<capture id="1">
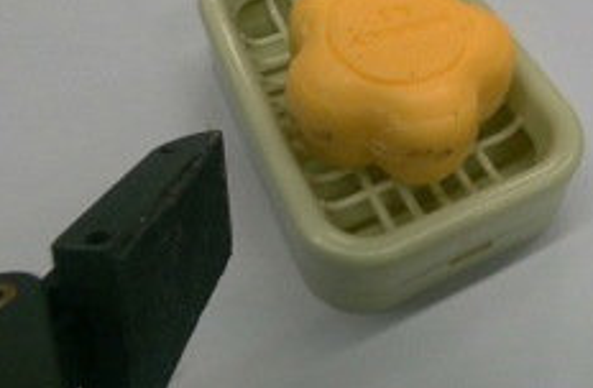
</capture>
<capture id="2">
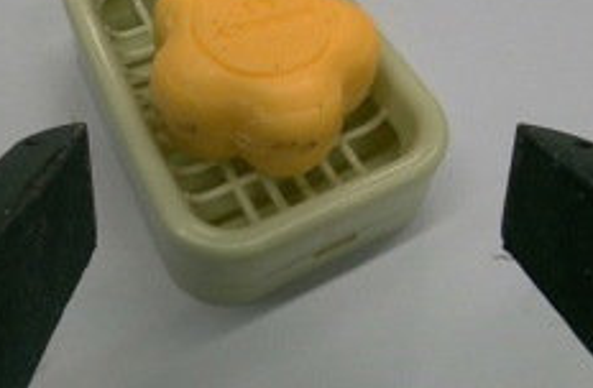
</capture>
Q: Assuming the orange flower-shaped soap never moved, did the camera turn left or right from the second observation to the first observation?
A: left
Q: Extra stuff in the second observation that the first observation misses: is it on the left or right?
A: right
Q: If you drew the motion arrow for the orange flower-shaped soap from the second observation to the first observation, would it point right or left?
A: right
